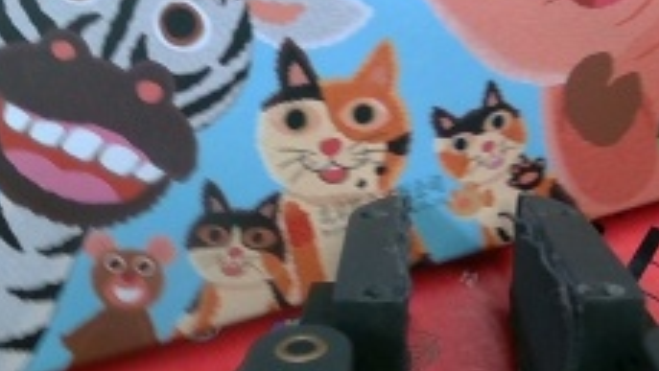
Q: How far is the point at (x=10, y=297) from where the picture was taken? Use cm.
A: 10.2 cm from the camera.
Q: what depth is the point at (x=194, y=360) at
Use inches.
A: It's roughly 4.5 in from the lens.
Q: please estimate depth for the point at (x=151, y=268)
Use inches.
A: Roughly 4.0 in from the viewpoint.
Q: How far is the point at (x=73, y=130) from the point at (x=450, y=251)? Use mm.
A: Roughly 61 mm in a straight line.
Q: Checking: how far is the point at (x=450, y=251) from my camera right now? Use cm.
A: Looks like 10.5 cm.
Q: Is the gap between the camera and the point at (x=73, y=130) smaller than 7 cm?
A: Nope
